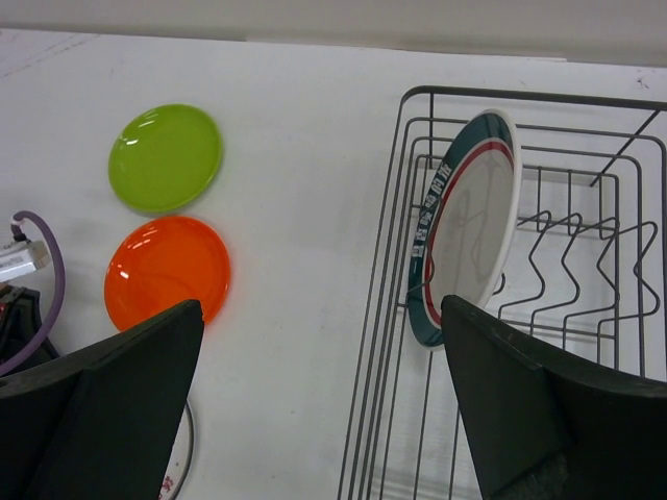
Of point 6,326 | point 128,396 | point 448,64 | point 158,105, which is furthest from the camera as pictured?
point 158,105

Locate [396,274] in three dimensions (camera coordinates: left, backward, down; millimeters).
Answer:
(-66, -446, 23)

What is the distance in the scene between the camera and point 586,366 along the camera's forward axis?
0.08m

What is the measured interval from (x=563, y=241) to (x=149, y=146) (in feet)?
1.66

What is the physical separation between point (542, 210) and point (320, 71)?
1.061 feet

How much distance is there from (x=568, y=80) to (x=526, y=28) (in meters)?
0.08

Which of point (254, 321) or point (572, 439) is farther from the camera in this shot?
point (254, 321)

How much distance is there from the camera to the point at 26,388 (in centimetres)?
7.2

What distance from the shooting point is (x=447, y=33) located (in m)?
0.51

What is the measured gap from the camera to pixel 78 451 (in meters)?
0.08

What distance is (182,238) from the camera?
0.48m

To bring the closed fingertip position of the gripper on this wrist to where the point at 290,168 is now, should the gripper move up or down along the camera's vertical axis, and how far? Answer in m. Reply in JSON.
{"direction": "up", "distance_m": 0.122}

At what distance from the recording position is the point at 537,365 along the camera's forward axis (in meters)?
0.08

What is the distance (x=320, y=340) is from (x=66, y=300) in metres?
0.31

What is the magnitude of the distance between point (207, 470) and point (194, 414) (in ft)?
0.19

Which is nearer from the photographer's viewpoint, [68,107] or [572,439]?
[572,439]

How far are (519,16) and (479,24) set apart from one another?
0.04 meters

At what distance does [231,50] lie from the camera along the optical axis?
1.850 feet

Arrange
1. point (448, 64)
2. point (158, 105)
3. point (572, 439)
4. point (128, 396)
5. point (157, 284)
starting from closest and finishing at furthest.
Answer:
point (572, 439), point (128, 396), point (157, 284), point (448, 64), point (158, 105)

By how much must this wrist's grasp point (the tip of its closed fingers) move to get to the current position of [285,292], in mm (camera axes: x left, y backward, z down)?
(50, -306, 24)

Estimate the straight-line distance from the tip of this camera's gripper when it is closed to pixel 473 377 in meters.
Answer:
0.06

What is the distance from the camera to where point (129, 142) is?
53.0 centimetres

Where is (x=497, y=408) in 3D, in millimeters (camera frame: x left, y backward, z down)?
(-39, -97, 37)

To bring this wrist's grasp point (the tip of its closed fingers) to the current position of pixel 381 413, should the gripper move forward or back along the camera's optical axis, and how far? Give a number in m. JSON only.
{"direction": "forward", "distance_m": 0.258}

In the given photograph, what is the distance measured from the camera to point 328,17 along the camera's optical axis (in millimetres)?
512

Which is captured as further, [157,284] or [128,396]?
[157,284]

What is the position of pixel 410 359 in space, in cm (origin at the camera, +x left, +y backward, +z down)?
(-7.6, -41.8, 10.9)
